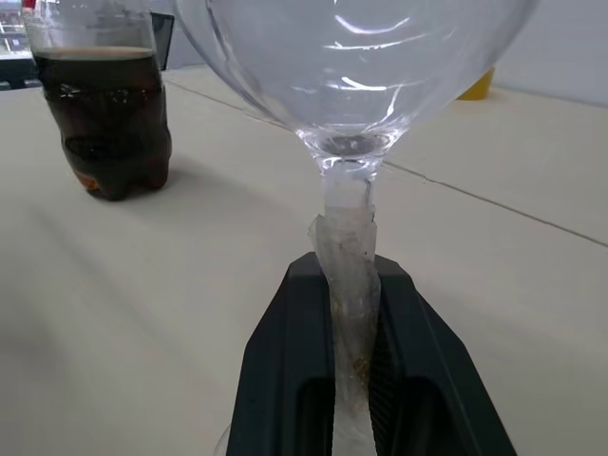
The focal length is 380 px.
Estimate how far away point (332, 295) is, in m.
0.073
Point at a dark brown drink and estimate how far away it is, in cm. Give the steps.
Pixel: (105, 113)
Edges: (47, 106), (163, 83)
Size in the image = sqrt((163 - 47)^2 + (106 - 83)^2) = 118 px
True size ≈ 6.6 cm
Depth = focal length * true size / size in the image = 380 * 6.6 / 118 = 21.3 cm
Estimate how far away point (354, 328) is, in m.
0.071
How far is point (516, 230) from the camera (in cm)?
21.7
